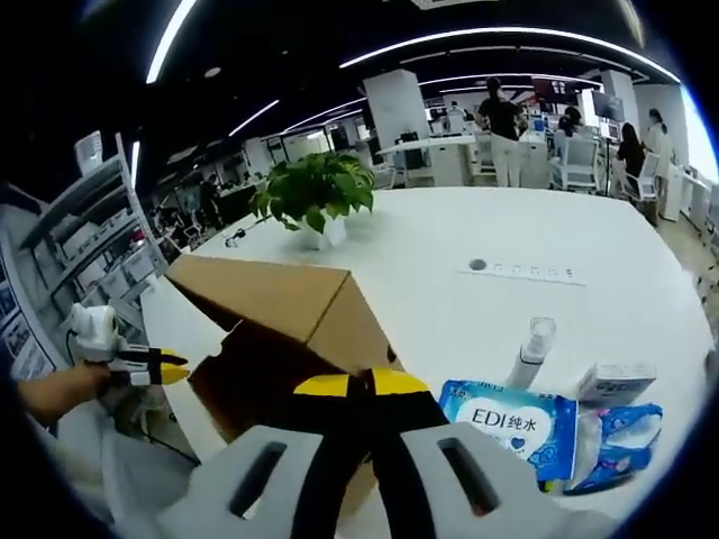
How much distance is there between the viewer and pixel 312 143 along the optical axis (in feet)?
17.933

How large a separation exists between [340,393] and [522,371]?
21.4 centimetres

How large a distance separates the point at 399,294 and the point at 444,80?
6742 millimetres

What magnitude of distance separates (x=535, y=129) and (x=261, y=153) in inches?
257.64

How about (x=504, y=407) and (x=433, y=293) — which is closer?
(x=504, y=407)

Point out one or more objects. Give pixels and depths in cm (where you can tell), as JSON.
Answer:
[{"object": "socket strip", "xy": [528, 273], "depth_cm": 39.1}, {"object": "small clear bottle", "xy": [533, 350]}, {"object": "potted plant", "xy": [315, 193], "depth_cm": 60.4}, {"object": "blue wipes pack", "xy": [508, 427], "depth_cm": 16.3}, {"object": "lid", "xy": [275, 294]}, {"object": "small white carton", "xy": [618, 382]}]

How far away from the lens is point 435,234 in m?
0.625

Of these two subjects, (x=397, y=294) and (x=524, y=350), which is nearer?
(x=524, y=350)

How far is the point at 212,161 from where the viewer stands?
4878mm

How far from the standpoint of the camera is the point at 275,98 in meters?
4.029

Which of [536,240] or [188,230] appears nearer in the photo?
[536,240]

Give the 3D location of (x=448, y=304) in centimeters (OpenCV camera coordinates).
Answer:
(15.6, 7.1, 39.7)

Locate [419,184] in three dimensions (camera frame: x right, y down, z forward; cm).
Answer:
(100.5, -138.0, 382.2)

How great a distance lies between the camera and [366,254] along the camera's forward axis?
0.631 m

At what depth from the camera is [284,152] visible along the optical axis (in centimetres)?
546.2

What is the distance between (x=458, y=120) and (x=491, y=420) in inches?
219.64

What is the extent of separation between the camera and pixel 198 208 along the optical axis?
469.7 cm

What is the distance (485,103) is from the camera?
1810 millimetres
